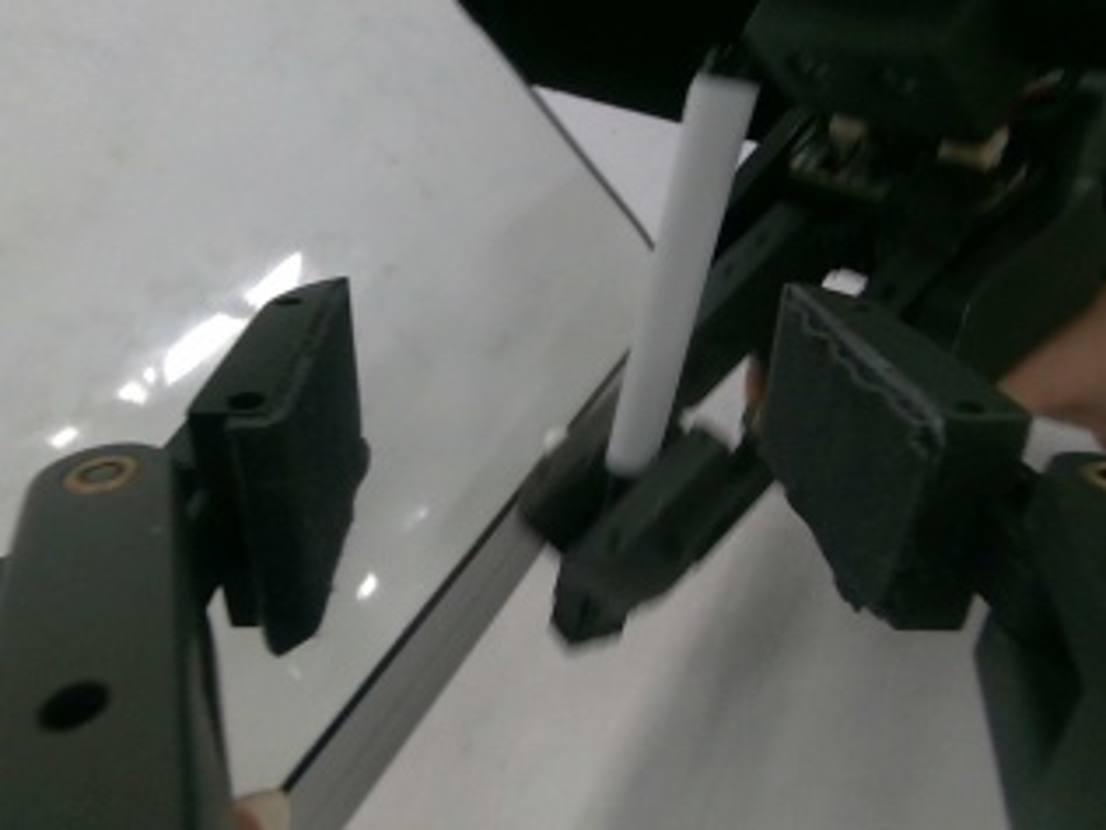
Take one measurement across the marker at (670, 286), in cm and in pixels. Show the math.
Real size ≈ 7.4 cm
Edge pixels: (619, 473), (728, 74)
Apparent size = √((728 - 619)² + (473 - 74)²) = 414 px
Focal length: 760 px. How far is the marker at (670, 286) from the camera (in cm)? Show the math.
Depth = focal length · real size / apparent size = 760 · 7.4 / 414 = 13.6 cm
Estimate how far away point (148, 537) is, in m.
0.066
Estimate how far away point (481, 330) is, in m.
0.262
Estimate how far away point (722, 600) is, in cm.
25.9
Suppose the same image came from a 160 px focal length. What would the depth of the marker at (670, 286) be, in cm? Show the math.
Depth = focal length · real size / apparent size = 160 · 7.4 / 414 = 2.9 cm
